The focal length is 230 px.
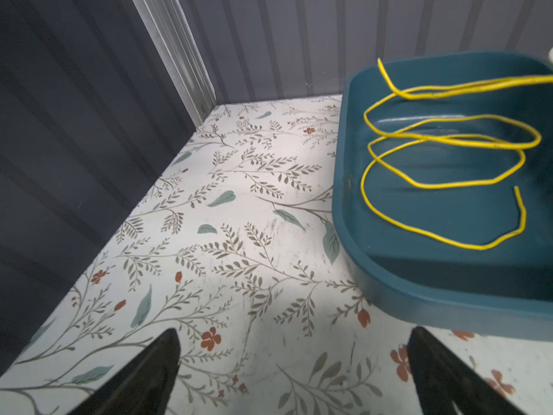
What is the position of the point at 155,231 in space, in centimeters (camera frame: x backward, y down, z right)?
(-25.4, 2.3, -12.6)

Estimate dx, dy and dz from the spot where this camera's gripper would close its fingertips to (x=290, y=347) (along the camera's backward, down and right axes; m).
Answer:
(-0.059, 0.035, 0.003)

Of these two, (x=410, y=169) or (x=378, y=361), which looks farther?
(x=410, y=169)

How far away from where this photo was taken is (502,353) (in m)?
0.12

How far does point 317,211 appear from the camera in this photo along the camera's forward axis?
0.711 feet

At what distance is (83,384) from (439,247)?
26.9cm

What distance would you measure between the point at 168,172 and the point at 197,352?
227 millimetres

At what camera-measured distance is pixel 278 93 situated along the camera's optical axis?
1.427 ft

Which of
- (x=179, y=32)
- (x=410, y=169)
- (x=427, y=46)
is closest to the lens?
(x=410, y=169)

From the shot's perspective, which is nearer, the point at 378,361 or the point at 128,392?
the point at 128,392

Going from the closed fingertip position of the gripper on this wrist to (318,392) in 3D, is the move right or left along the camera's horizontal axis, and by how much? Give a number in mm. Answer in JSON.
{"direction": "right", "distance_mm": 18}

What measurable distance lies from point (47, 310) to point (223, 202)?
8.16 inches

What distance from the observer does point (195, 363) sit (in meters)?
0.16

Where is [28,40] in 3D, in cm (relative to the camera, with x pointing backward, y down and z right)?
(-24.4, -15.0, -23.8)

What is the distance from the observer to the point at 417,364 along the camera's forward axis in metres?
0.09

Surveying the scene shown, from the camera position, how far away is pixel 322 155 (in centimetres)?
26.8

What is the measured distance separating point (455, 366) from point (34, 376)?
0.27 meters

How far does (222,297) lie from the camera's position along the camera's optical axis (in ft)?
0.61

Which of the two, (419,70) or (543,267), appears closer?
(543,267)

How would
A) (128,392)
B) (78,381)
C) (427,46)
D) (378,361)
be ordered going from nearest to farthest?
1. (128,392)
2. (378,361)
3. (78,381)
4. (427,46)

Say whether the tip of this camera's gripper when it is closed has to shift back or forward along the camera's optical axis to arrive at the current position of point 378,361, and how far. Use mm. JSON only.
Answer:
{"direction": "forward", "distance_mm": 41}

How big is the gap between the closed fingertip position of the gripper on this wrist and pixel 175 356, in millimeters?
46

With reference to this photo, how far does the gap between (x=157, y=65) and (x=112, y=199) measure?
0.21 metres

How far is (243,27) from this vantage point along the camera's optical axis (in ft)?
1.23

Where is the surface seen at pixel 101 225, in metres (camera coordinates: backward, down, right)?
(-0.309, 0.021, -0.217)

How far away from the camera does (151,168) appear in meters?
0.38

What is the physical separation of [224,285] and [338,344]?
97 millimetres
